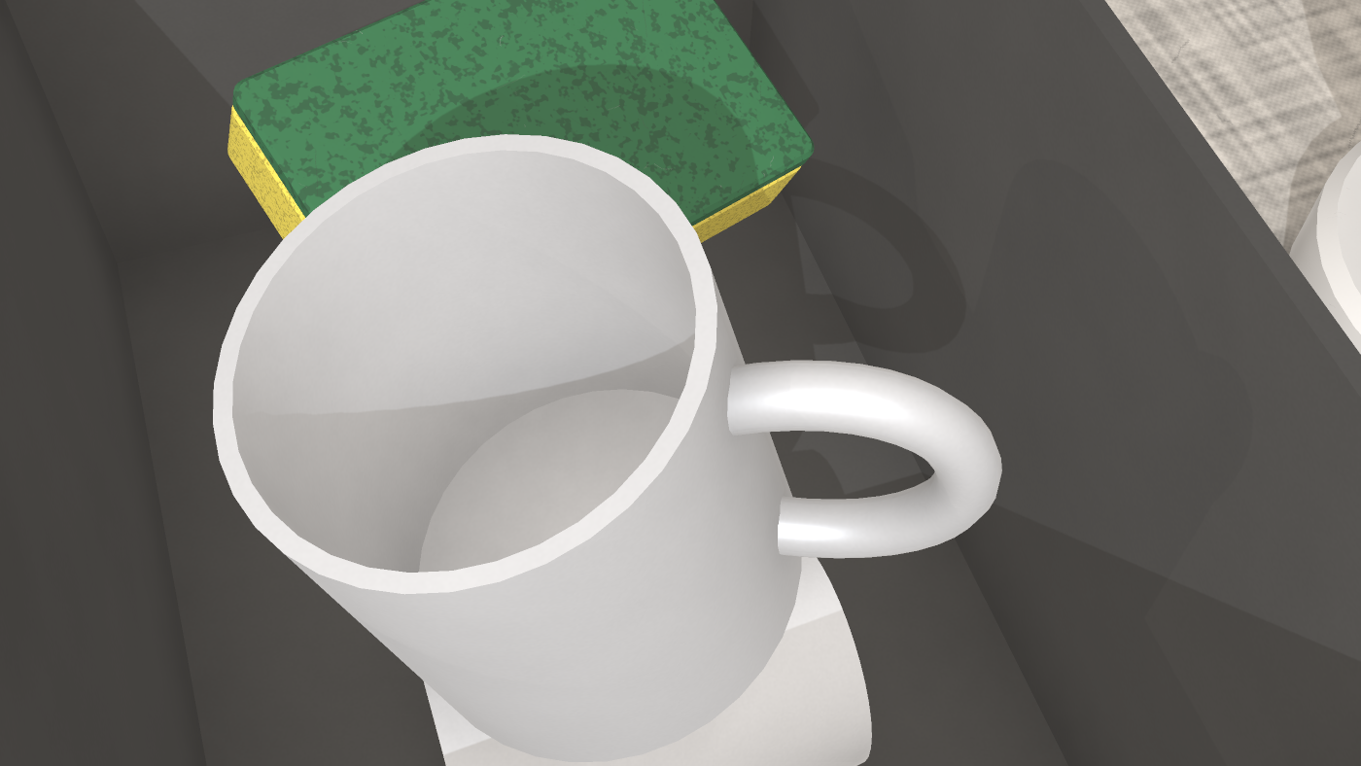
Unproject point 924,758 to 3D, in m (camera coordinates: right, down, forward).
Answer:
(0.058, 0.089, 0.370)

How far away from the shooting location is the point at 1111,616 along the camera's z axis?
0.33 meters

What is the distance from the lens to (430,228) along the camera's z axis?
9.92 inches

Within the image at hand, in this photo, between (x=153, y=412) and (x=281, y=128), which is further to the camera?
(x=153, y=412)

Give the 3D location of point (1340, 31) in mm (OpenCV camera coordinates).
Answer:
(220, -117, 522)

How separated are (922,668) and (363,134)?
18.4 centimetres

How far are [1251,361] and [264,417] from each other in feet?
0.51

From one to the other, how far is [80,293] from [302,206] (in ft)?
0.28

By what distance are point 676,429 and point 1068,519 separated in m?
0.15

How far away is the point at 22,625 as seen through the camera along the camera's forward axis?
0.23 meters

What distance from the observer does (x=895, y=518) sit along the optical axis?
0.825 ft

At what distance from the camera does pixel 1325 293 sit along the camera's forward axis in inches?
16.61

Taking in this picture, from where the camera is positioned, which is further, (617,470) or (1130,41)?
(617,470)

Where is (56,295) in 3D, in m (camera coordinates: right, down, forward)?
(-0.131, -0.019, 0.331)

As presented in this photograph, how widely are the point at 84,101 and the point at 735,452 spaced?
0.817ft

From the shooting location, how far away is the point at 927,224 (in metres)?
0.37

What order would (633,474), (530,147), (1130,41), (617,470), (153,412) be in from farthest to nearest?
(153,412) > (617,470) > (1130,41) > (530,147) > (633,474)

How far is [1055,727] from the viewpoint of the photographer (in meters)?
0.37

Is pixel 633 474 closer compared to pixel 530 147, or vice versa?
pixel 633 474

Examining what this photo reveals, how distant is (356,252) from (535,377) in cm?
5.7

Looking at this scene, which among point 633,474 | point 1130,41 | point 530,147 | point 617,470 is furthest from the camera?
point 617,470

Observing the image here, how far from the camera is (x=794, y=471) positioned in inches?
16.31

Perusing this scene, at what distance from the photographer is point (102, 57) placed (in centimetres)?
39.1
